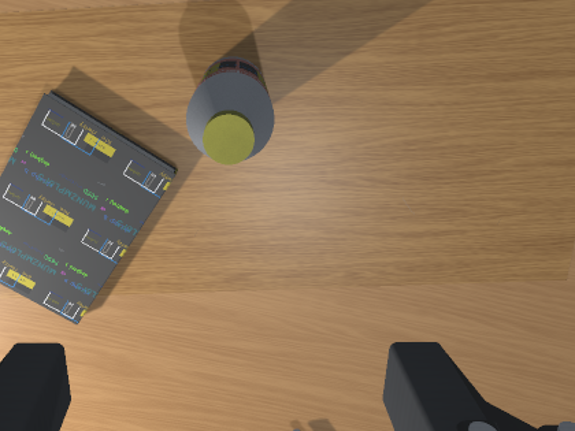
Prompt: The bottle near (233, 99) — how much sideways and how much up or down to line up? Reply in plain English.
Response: Just 0.4 centimetres to the right and 1.9 centimetres up.

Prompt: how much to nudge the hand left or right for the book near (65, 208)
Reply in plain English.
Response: 15.2 centimetres to the left to line up with the book near (65, 208).

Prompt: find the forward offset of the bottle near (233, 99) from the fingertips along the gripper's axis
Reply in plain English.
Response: Still 22.8 centimetres.

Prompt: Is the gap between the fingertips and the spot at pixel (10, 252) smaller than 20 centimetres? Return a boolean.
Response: False

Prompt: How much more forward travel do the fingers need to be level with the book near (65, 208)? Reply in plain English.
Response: 35.9 centimetres in the pointing direction.

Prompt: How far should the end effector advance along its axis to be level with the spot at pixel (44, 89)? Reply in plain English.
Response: 37.7 centimetres or so.

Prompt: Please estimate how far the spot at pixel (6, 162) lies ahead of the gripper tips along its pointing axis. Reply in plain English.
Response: Around 37.8 centimetres forward.

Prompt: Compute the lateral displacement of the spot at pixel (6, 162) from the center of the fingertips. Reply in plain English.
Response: 21.0 centimetres to the left, more or less.

